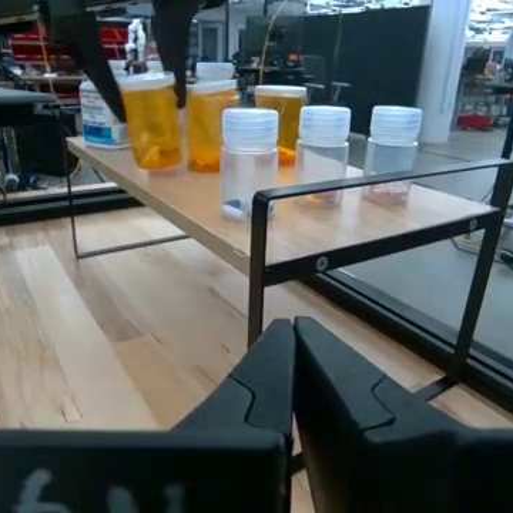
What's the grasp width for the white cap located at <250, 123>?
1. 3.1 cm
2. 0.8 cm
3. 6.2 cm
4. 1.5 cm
1. 3.1 cm

